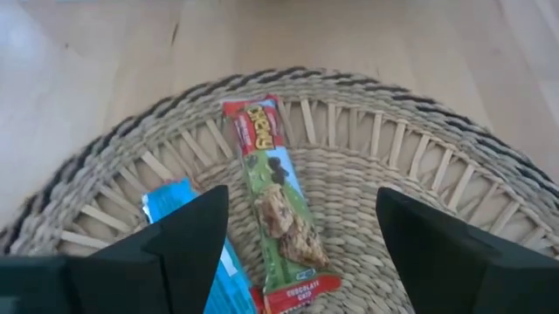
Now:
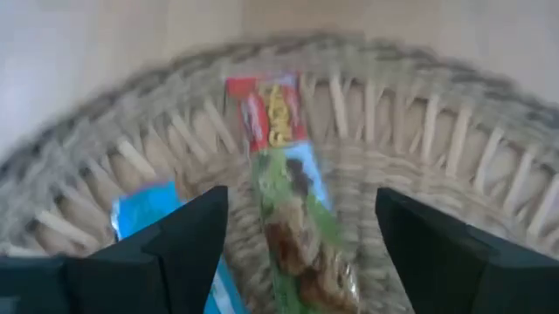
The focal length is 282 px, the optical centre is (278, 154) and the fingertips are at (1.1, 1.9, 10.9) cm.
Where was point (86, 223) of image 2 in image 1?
[119, 213]
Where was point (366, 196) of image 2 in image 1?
[330, 186]
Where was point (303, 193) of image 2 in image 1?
[282, 184]
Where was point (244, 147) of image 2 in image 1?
[238, 152]
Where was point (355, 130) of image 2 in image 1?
[321, 137]
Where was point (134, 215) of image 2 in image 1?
[160, 204]
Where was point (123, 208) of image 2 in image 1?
[150, 199]
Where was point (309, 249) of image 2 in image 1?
[286, 220]
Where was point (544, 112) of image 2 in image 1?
[458, 119]
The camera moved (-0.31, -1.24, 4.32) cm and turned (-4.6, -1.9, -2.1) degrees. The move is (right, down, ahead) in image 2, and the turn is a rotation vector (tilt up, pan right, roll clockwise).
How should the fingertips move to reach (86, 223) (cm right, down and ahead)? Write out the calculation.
Same point in image 1: (119, 213)
Lens distortion: small
Corrected for the turn = (119, 213) rotated by (4.6, 1.9, 2.1) degrees = (131, 183)
Disparity in x = 131 - 86 = 45 px
Pixels from centre = 131 - 278 = -147 px
Depth = (focal length * move right - pixels from centre * move ahead) / disparity = (282 * (-0.31) - (-147) * 4.32) / 45 = (-87.42 - (-635.04)) / 45 = 547.62 / 45 = 12.2 cm
Right of the camera ≈ -8.5 cm
Down from the camera ≈ 3.0 cm
Offset = (right, down, depth) - fingertips = (-8.5, 3.0, 12.2) - (1.1, 1.9, 10.9) = (-9.6, 1.1, 1.3) cm
Is that point where the fingertips would close? no
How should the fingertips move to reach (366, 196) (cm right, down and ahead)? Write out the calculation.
Same point in image 1: (330, 186)
Lens distortion: small
Corrected for the turn = (330, 186) rotated by (4.6, 1.9, 2.1) degrees = (339, 165)
Disparity in y = 165 - 196 = -31 px
Pixels from centre = 165 - 154 = 11 px
Depth = (focal length * move down - pixels from centre * move ahead) / disparity = (282 * (-1.24) - 11 * 4.32) / (-31) = (-349.68 - 47.52) / (-31) = -397.2 / (-31) = 12.8 cm
Right of the camera = (x - centre x) * depth / focal length = (366 - 278) * 12.8 / 282 = 4.0 cm
Down from the camera = (y - centre y) * depth / focal length = (196 - 154) * 12.8 / 282 = 1.9 cm
Offset = (right, down, depth) - fingertips = (4.0, 1.9, 12.8) - (1.1, 1.9, 10.9) = (2.9, 0.0, 1.9) cm
Is that point where the fingertips would close? no
